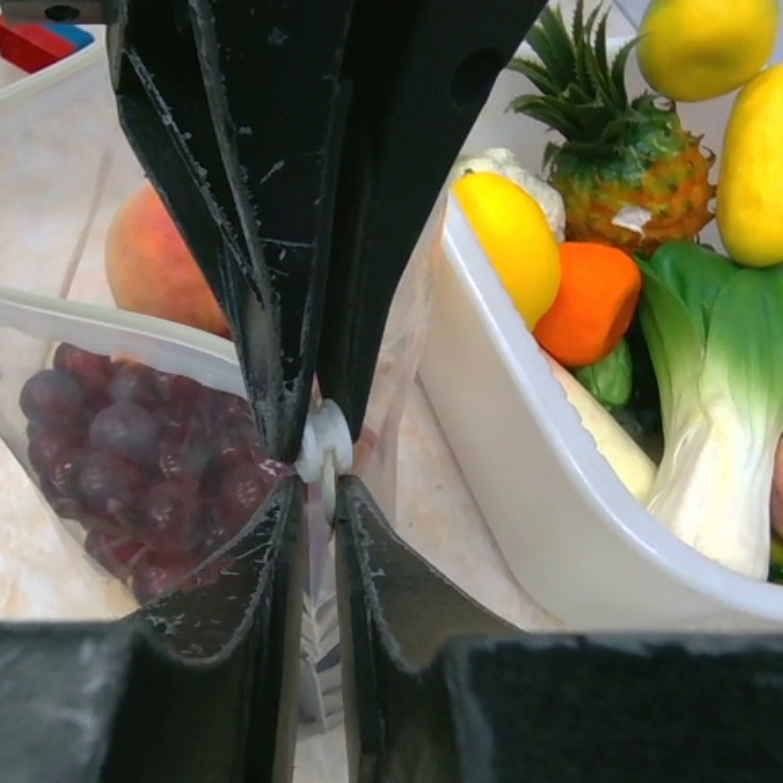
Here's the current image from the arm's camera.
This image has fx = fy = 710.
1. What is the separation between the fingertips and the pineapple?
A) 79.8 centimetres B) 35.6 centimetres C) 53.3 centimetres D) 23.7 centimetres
B
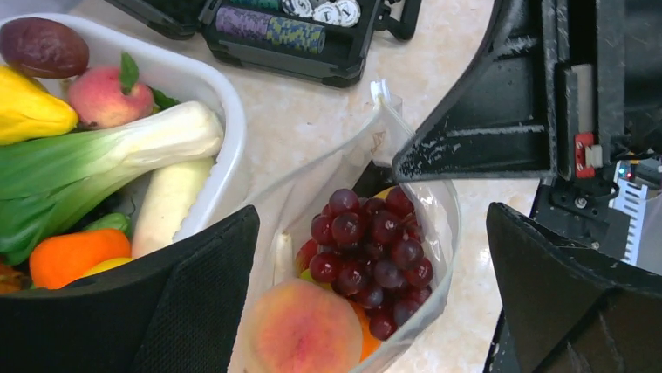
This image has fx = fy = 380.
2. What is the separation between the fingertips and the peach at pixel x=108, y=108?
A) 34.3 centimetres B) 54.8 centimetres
A
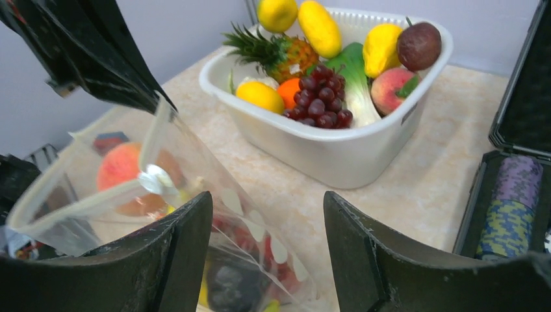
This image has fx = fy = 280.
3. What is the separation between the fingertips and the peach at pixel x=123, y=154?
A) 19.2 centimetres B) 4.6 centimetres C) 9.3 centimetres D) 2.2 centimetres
A
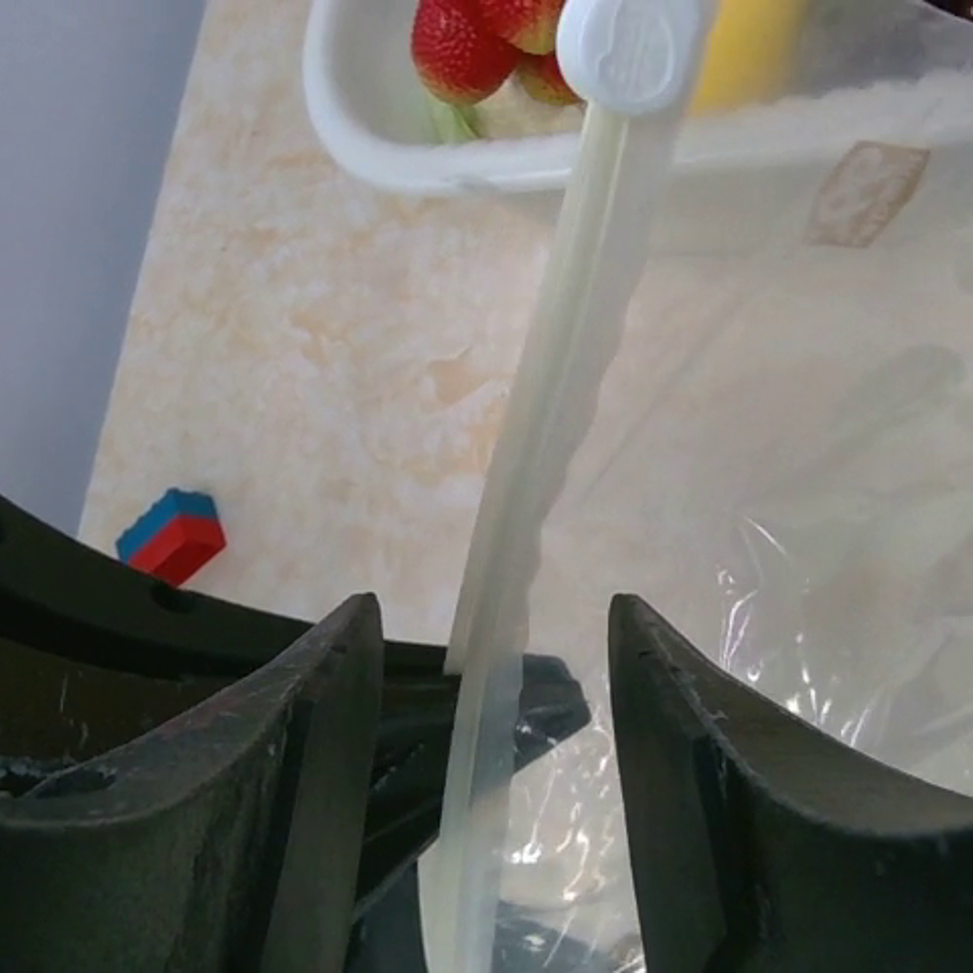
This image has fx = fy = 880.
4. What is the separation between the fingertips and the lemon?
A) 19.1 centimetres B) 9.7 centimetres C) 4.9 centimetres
A
